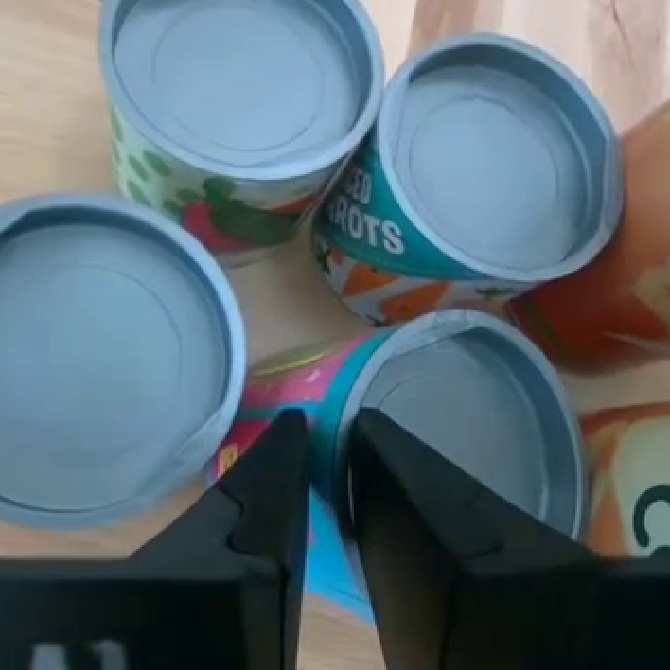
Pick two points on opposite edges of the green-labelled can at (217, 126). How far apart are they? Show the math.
Real span ≈ 5.7 cm
Endpoints: (112, 126), (370, 126)
Span in pixels = 370 - 112 = 258 px
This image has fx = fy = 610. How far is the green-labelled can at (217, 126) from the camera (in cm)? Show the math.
Distance = focal length × real span / span in pixels = 610 × 5.7 / 258 = 13.5 cm
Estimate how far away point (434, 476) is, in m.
0.078
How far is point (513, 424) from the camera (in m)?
0.128
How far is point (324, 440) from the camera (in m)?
0.102
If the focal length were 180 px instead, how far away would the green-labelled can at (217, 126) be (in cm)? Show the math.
Distance = focal length × real span / span in pixels = 180 × 5.7 / 258 = 4.0 cm
